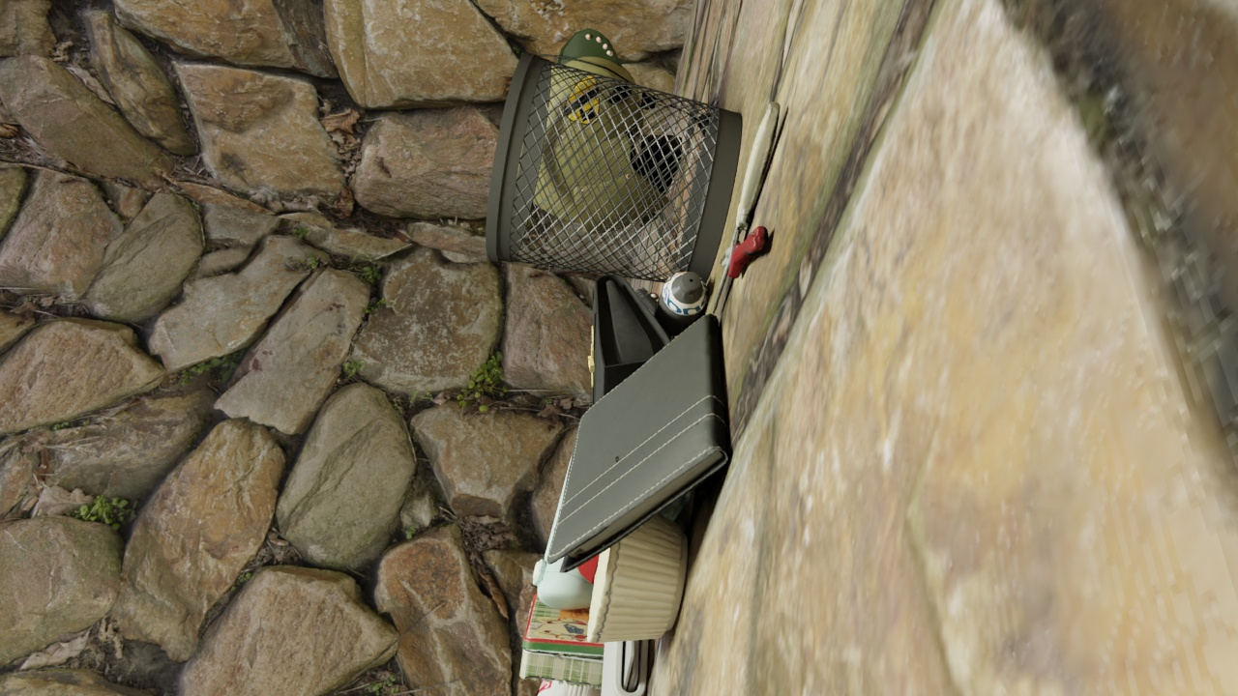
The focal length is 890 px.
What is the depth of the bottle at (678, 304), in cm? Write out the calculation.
Edge pixels: (657, 319), (703, 281)
Actual size across the view ≈ 6.0 cm
Size in the image = √((703 − 657)² + (319 − 281)²) = 60 px
Distance = focal length × actual size ÷ size in the image = 890 × 6.0 ÷ 60 = 89.0 cm
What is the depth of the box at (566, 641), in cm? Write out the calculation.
Edge pixels: (522, 637), (603, 647)
Actual size across the view ≈ 9.2 cm
Size in the image = √((603 − 522)² + (647 − 637)²) = 82 px
Distance = focal length × actual size ÷ size in the image = 890 × 9.2 ÷ 82 = 99.9 cm
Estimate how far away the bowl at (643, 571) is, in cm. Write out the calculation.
Edge pixels: (654, 515), (654, 640)
Actual size across the view ≈ 9.9 cm
Size in the image = 640 − 515 = 125 px
Distance = focal length × actual size ÷ size in the image = 890 × 9.9 ÷ 125 = 70.5 cm
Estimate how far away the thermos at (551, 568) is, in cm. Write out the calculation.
Edge pixels: (555, 513), (588, 607)
Actual size across the view ≈ 11.9 cm
Size in the image = √((588 − 555)² + (607 − 513)²) = 100 px
Distance = focal length × actual size ÷ size in the image = 890 × 11.9 ÷ 100 = 105.9 cm
